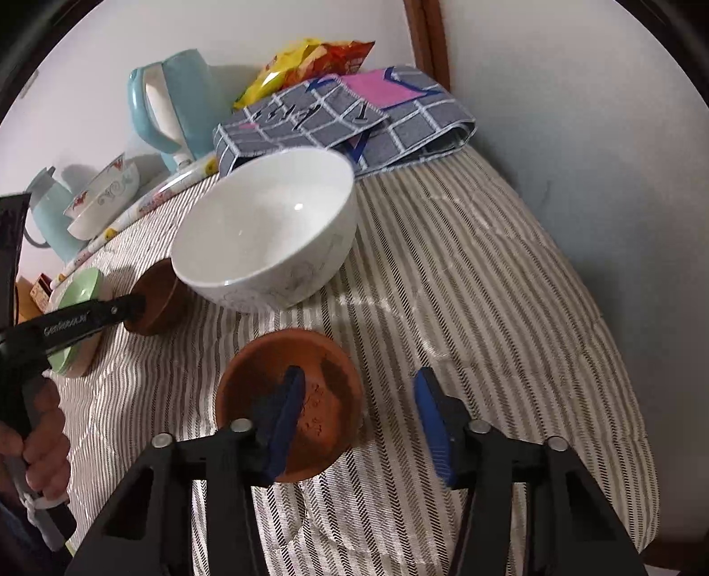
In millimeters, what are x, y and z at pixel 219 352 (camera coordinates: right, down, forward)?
(-90, 42, 164)

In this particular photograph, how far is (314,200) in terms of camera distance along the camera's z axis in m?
0.175

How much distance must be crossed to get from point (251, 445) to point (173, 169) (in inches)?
17.92

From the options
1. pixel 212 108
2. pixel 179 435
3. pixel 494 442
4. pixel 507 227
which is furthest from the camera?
pixel 212 108

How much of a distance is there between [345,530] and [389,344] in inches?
4.01

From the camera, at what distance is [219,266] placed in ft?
0.543

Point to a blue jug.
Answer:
(49, 212)

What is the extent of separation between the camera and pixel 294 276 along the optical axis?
4.96 inches

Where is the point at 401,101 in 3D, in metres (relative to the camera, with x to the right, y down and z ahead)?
(0.048, -0.196, 0.239)

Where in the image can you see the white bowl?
[268, 221]

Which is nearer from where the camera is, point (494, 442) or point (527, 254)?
point (494, 442)

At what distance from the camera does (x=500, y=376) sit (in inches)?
4.82

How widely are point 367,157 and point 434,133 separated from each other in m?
0.066

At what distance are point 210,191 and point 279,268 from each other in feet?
0.378

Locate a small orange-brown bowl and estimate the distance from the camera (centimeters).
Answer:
[326, 374], 12.4 centimeters

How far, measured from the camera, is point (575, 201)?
0.238 metres

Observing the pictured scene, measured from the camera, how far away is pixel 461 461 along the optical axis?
0.060 m

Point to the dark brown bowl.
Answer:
(160,302)

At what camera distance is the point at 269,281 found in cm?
12.0

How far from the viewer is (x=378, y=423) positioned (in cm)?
12.2

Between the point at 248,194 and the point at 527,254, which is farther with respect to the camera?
the point at 248,194
